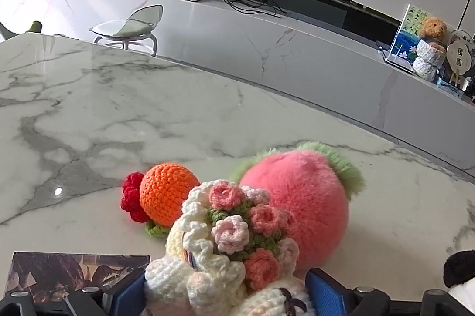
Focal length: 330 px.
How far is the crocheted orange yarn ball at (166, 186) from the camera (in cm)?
21.4
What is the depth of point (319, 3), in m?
1.312
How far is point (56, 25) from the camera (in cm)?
145.1
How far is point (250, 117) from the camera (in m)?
0.367
